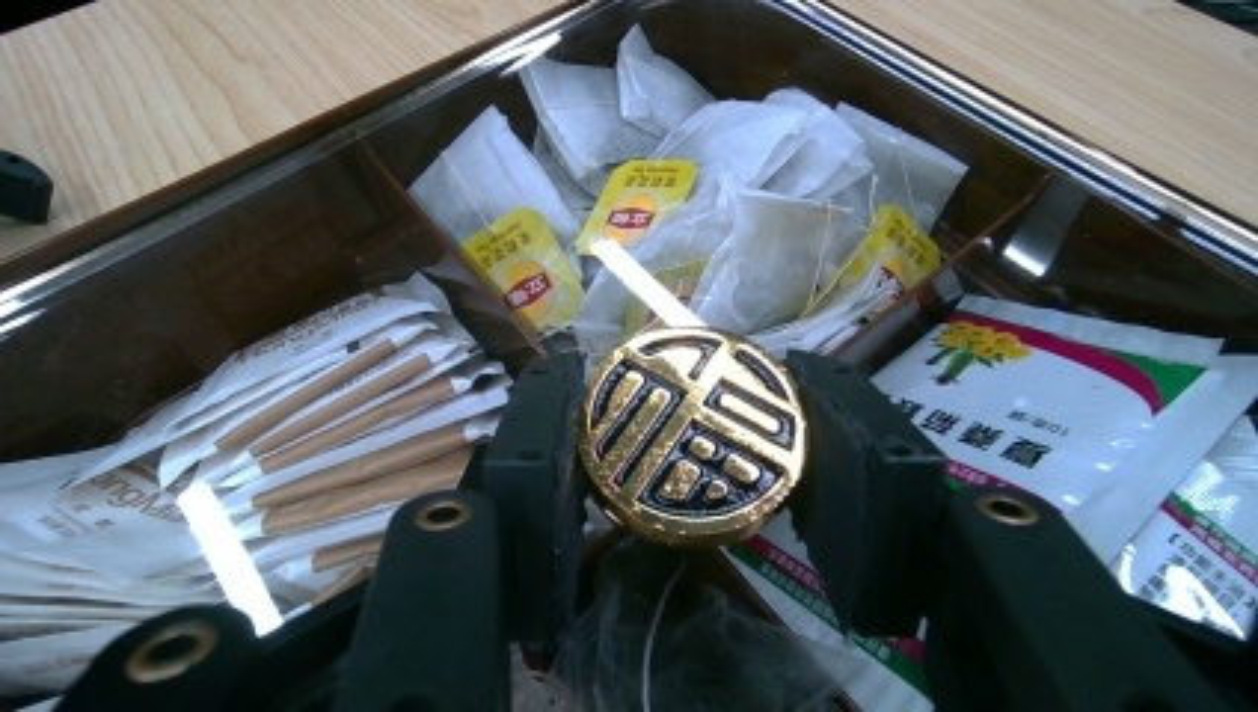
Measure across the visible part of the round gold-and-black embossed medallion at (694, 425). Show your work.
Actual size ≈ 3.1 cm
Endpoints: (694, 330), (694, 544)
Size in the image = 544 - 330 = 214 px
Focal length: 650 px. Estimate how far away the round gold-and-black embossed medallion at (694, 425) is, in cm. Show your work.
Depth = focal length · actual size / size in the image = 650 · 3.1 / 214 = 9.4 cm
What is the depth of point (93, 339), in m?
0.153
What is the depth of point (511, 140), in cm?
17.6
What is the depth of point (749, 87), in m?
0.204
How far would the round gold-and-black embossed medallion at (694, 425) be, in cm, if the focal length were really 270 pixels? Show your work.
Depth = focal length · actual size / size in the image = 270 · 3.1 / 214 = 3.9 cm
